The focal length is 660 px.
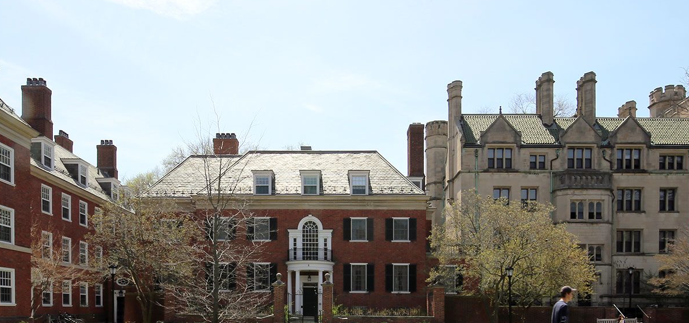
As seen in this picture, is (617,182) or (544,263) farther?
(617,182)

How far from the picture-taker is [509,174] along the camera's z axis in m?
44.8

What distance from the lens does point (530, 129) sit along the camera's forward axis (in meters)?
46.9

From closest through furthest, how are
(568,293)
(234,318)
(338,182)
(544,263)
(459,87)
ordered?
(568,293)
(234,318)
(544,263)
(338,182)
(459,87)

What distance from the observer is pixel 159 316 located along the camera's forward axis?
36483 mm

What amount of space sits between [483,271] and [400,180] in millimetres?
8428

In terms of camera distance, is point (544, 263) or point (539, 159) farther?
point (539, 159)

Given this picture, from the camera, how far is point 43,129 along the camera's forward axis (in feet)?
126

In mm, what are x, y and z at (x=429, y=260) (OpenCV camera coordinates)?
(4969, 5810, 38571)

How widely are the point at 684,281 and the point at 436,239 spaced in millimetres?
14661

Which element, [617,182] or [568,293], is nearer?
[568,293]

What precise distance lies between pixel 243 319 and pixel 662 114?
39.8 metres

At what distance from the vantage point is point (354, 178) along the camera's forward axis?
128ft

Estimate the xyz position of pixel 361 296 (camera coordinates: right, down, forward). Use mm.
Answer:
(966, 7755, 37644)

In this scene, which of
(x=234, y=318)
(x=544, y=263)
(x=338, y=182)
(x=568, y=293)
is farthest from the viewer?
(x=338, y=182)

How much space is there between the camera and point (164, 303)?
113 feet

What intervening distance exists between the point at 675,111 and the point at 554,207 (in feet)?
67.1

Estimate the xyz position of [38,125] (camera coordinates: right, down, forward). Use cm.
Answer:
(-1751, -205, 3840)

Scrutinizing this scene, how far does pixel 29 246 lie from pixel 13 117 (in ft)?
19.8

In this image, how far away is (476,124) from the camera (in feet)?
154

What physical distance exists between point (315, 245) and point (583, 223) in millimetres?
18550

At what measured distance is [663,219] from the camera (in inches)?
1780

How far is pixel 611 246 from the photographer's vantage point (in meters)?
44.2
